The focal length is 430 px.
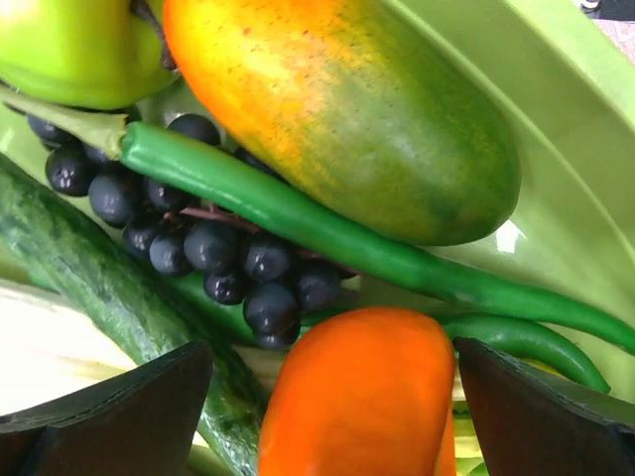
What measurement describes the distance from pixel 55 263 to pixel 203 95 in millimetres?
81

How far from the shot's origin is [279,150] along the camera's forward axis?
0.118 metres

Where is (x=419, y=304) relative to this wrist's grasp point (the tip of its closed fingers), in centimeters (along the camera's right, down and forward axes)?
(3.5, -1.2, 2.0)

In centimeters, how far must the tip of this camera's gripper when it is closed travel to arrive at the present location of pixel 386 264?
3.5

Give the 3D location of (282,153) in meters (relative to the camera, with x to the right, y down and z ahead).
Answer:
(-0.009, -0.023, 0.118)

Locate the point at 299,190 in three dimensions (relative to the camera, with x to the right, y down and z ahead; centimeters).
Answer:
(-0.5, -1.4, 13.1)

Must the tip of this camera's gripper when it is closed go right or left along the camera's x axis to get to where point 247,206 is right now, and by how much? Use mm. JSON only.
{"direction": "left", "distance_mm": 25}

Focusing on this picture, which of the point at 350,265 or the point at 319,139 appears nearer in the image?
the point at 319,139

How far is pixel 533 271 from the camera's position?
16.3 cm

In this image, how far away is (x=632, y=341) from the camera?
16.0 centimetres

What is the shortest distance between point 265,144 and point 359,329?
5.7 centimetres

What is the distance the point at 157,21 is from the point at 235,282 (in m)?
0.082

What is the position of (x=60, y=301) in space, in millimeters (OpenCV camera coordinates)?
(-104, 26, 177)

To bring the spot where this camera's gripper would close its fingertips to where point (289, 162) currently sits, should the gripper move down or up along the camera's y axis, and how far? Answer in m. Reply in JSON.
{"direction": "up", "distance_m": 0.059}

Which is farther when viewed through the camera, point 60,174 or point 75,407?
point 60,174

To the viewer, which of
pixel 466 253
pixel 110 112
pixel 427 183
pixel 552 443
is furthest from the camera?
pixel 466 253

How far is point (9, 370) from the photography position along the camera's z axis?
0.175m

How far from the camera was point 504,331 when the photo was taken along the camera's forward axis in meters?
0.153

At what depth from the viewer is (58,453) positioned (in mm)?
68

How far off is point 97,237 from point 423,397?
0.399 ft

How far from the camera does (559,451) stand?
7.6cm

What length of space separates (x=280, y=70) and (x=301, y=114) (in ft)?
0.038

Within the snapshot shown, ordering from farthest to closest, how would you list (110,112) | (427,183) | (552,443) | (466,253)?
(466,253)
(110,112)
(427,183)
(552,443)

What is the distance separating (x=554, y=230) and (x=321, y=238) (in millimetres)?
90

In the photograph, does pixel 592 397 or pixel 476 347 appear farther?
pixel 476 347

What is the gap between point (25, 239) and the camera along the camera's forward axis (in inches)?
5.96

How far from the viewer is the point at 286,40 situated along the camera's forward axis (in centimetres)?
10.5
